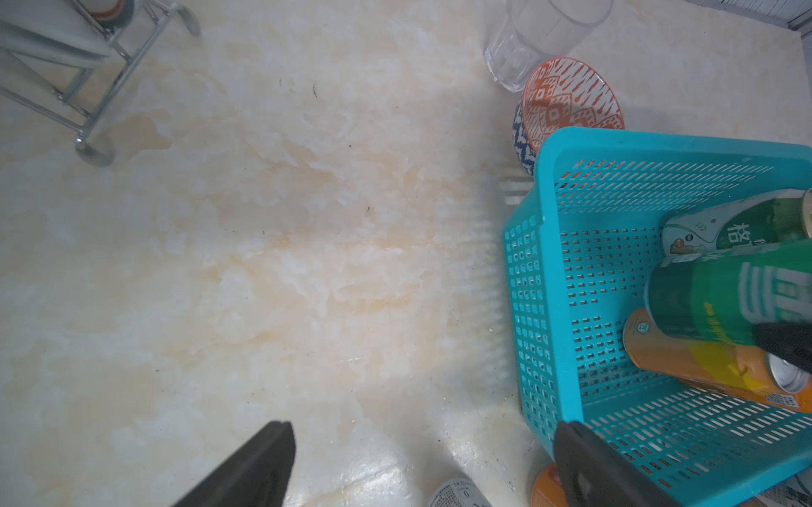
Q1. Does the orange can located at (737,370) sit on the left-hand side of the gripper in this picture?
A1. No

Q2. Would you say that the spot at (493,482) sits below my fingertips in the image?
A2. Yes

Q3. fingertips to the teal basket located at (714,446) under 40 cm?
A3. Yes

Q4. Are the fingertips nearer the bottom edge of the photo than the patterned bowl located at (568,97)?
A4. Yes

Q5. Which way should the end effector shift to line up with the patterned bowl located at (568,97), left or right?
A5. Right

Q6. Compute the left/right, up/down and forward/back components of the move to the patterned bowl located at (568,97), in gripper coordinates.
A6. 14.8 cm to the right, 10.0 cm up, 25.0 cm forward

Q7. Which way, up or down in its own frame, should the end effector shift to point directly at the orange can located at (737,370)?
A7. Down

